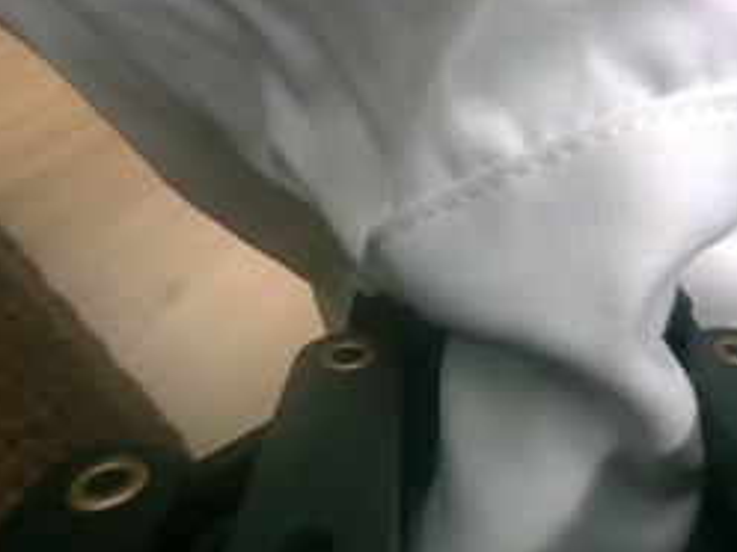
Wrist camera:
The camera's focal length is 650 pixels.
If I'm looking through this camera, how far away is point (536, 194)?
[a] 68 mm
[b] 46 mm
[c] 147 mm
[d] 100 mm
[a] 68 mm
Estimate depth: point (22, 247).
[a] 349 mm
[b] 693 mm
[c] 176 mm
[a] 349 mm
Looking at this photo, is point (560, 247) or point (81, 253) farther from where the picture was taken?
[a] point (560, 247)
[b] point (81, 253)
[b] point (81, 253)
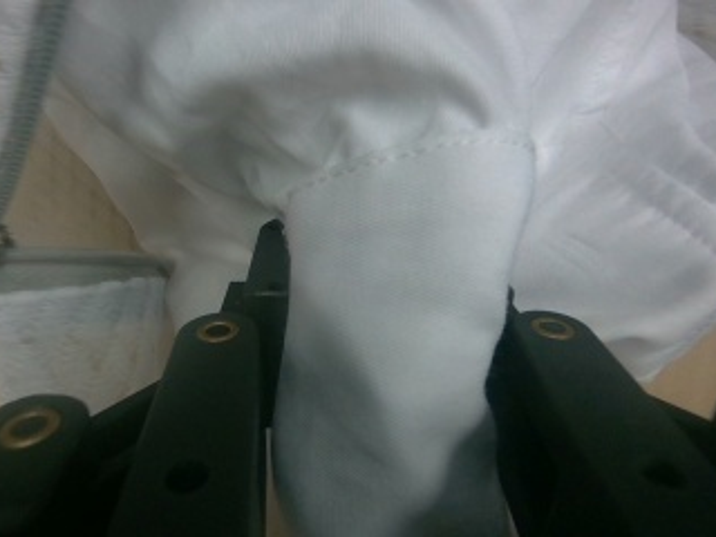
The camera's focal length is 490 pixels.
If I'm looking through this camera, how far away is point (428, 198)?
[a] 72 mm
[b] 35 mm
[a] 72 mm
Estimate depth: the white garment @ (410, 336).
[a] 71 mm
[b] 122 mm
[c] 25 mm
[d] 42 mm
[a] 71 mm
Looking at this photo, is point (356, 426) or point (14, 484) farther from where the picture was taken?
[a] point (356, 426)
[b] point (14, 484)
[a] point (356, 426)
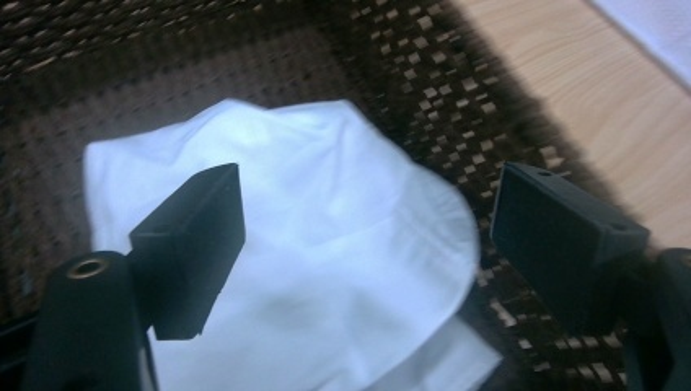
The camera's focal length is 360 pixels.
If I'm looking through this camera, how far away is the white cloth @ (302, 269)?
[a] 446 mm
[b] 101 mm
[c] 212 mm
[c] 212 mm
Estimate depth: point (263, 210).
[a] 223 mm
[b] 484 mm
[a] 223 mm
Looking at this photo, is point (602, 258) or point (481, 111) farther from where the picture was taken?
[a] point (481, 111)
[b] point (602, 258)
[a] point (481, 111)
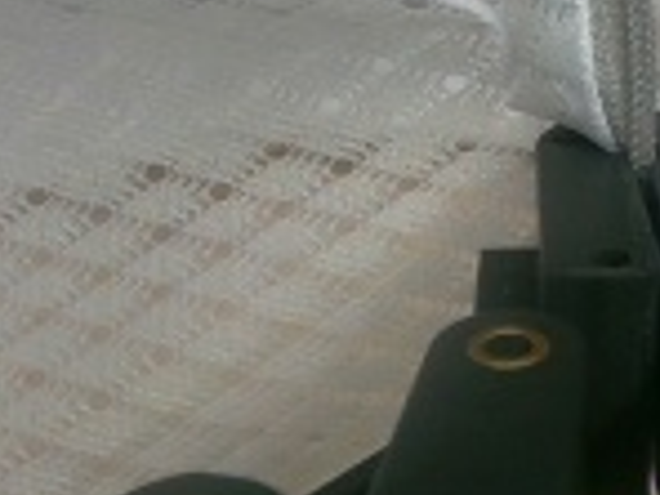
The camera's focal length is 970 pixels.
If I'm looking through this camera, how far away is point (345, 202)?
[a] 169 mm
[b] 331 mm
[a] 169 mm
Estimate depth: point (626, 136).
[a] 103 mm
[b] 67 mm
[a] 103 mm
